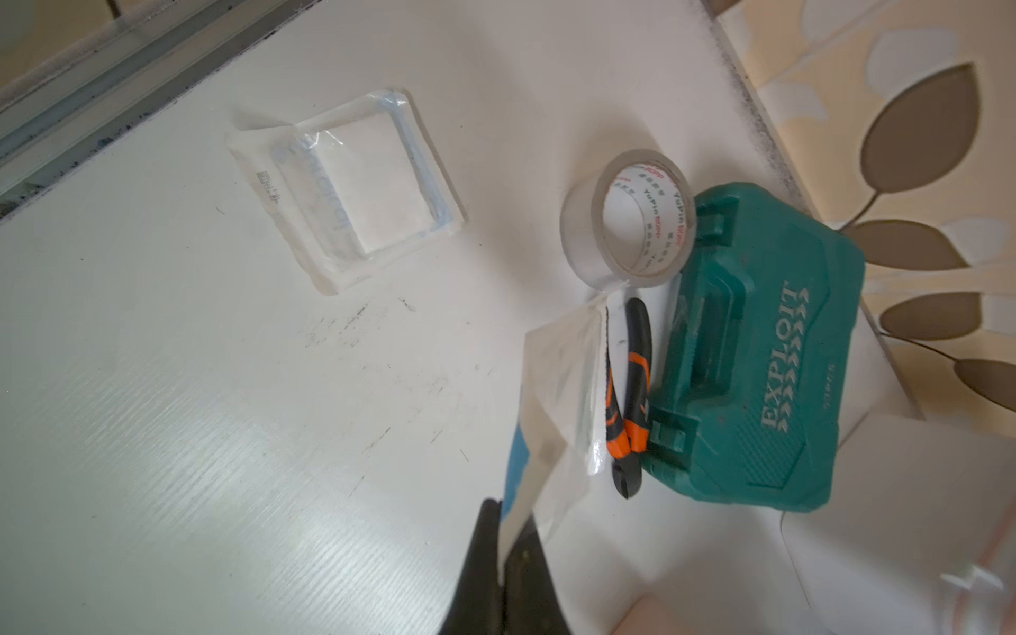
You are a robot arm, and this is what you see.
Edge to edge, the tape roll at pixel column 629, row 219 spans 106 mm.
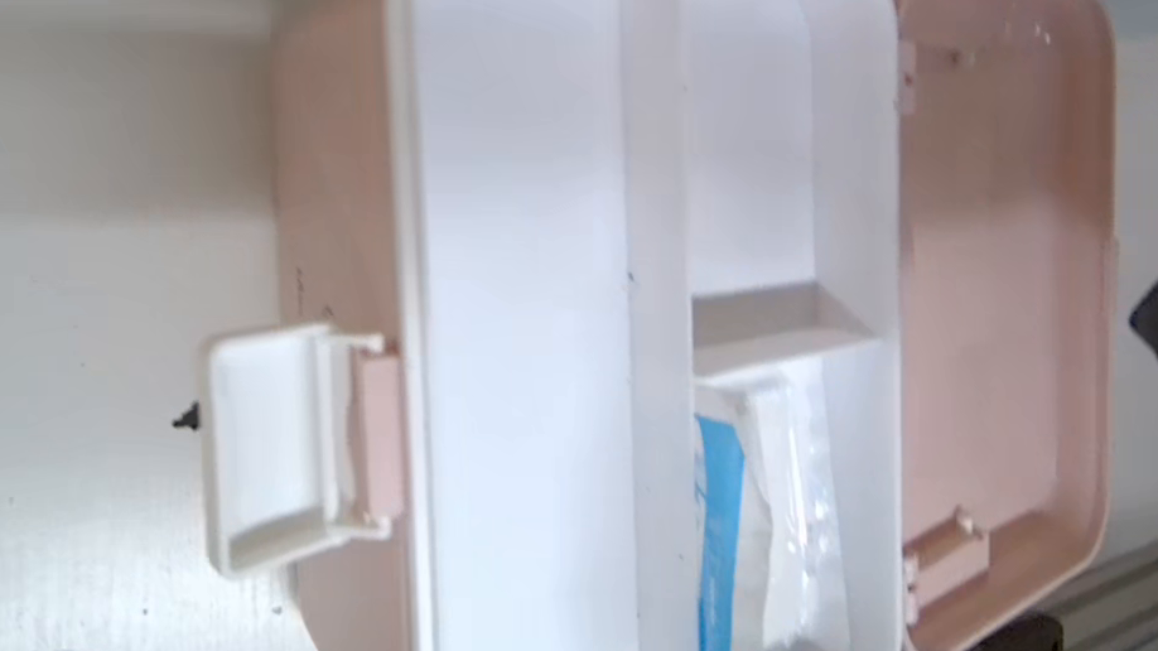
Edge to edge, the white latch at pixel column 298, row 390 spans 39 mm.
